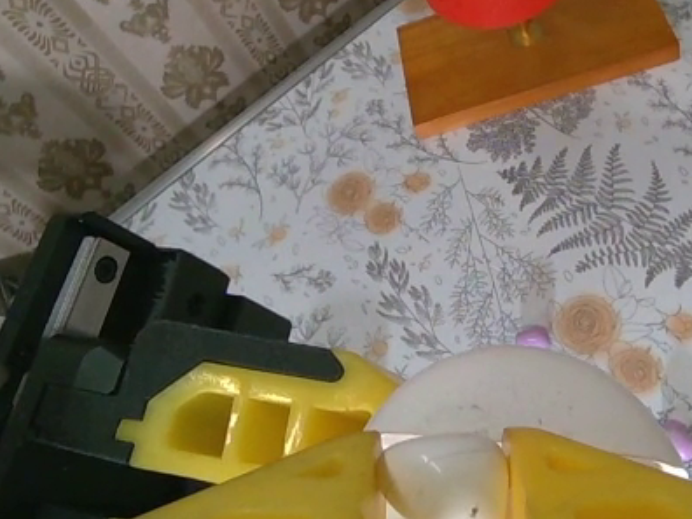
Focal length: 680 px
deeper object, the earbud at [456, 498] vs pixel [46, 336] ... pixel [46, 336]
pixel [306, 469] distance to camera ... 0.082m
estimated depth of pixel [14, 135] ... 0.624m
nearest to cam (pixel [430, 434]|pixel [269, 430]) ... pixel [430, 434]
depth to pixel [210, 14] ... 0.641m
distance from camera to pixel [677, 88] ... 0.473m
